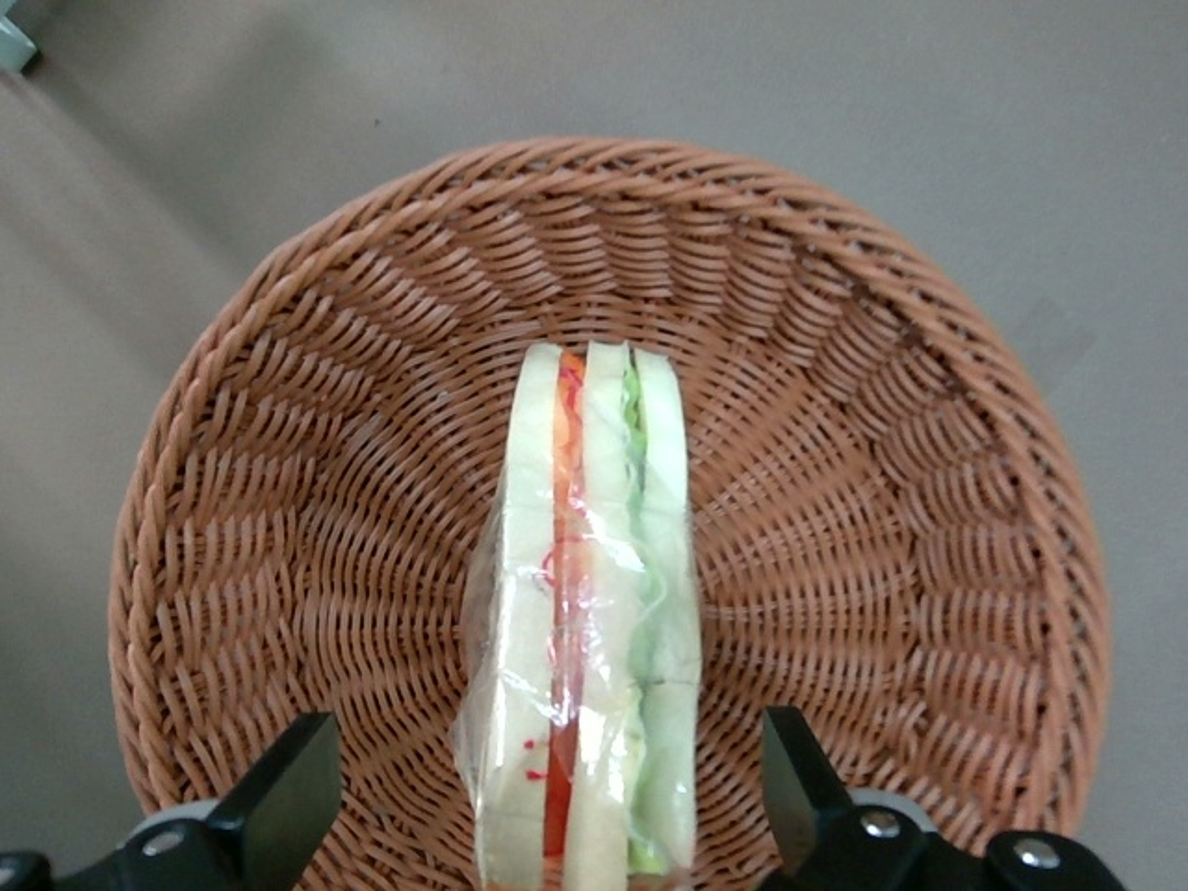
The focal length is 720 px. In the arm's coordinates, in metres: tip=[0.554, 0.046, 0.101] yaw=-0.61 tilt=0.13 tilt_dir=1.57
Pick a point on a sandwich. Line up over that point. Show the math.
Sandwich: at (585, 557)
Going straight down, the gripper lands at: (546, 686)
Offset right in the image ≈ 0.008 m
Offset up in the image ≈ 0.027 m
Image right, in the arm's axes = (cos(yaw), sin(yaw)) = (cos(-0.61), sin(-0.61)) = (0.820, -0.573)
Image up, in the arm's axes = (-sin(yaw), cos(yaw)) = (0.573, 0.820)
Move = offset right × image right + offset up × image up = 0.008 × (0.820, -0.573) + 0.027 × (0.573, 0.820) = (0.022, 0.018) m
Target = tip + move = (0.554, 0.046) + (0.022, 0.018) = (0.576, 0.064) m
Length of the move = √(0.022² + 0.018²) = 0.028 m
Already lined up (within 0.02 m)? 0.028 ≥ 0.02, so no
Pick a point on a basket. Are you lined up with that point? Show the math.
Basket: at (279, 466)
Going straight down, the gripper lands at: (546, 686)
Offset right in the image ≈ -0.104 m
Offset up in the image ≈ 0.044 m
Image right, in the arm's axes = (cos(yaw), sin(yaw)) = (cos(-0.61), sin(-0.61)) = (0.820, -0.573)
Image up, in the arm's axes = (-sin(yaw), cos(yaw)) = (0.573, 0.820)
Move = offset right × image right + offset up × image up = -0.104 × (0.820, -0.573) + 0.044 × (0.573, 0.820) = (-0.060, 0.096) m
Target = tip + move = (0.554, 0.046) + (-0.060, 0.096) = (0.494, 0.142) m
Length of the move = √((-0.060)² + 0.096²) = 0.113 m
Lined up (within 0.02 m)? 0.113 ≥ 0.02, so no
